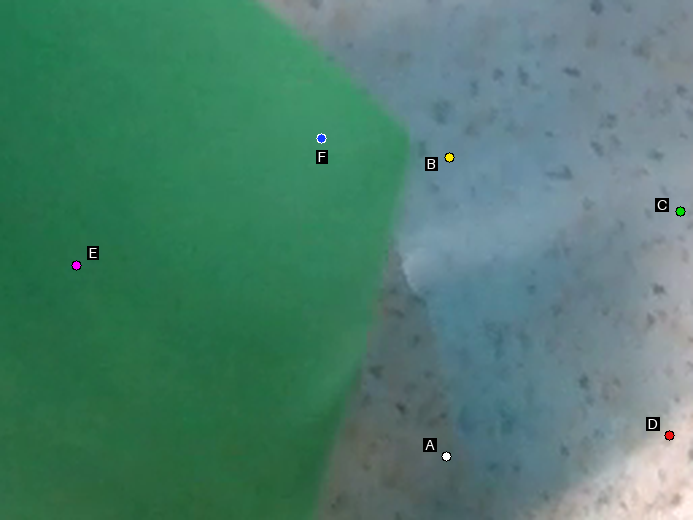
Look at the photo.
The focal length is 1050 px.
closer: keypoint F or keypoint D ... keypoint F
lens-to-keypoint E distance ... 97 mm
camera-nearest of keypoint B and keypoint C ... keypoint B
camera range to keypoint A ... 151 mm
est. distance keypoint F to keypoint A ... 56 mm
